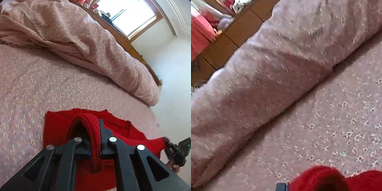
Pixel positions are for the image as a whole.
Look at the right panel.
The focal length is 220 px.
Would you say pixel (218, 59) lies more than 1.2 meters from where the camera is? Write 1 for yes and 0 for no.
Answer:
1
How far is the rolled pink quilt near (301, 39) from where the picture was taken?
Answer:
0.427 meters
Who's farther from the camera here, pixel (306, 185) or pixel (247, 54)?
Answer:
pixel (247, 54)
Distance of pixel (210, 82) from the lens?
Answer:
0.522 meters
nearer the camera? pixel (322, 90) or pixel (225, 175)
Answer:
pixel (322, 90)
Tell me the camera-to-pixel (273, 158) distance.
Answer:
0.404 meters
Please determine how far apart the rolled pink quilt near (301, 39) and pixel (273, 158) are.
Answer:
0.237 meters
